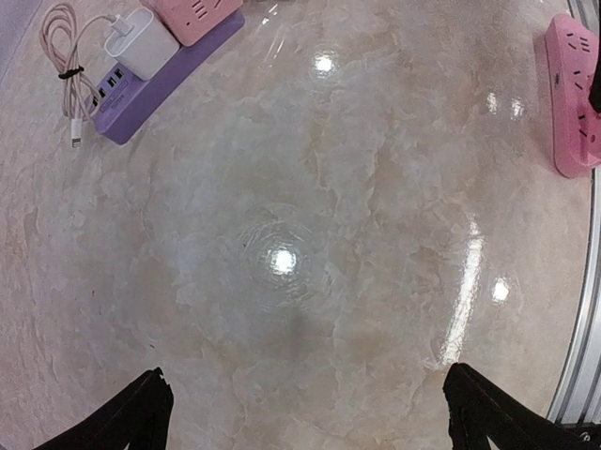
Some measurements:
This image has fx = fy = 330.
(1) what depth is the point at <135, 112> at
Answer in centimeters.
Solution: 24.0
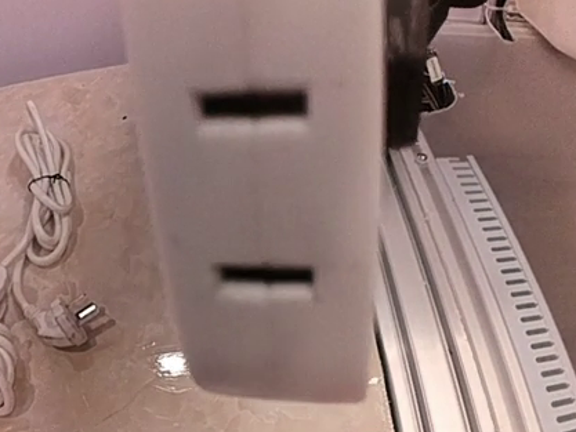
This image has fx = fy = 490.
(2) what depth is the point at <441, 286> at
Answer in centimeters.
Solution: 33.4
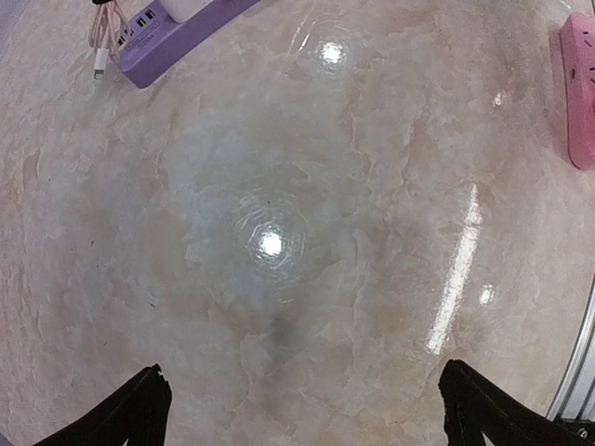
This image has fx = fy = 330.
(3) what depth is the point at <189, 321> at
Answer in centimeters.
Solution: 21.5
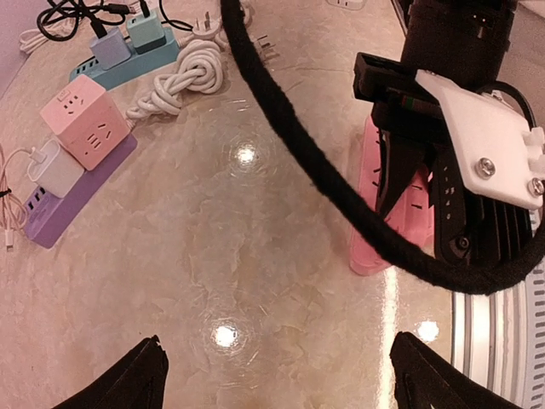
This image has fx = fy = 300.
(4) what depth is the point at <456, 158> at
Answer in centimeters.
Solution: 9.0
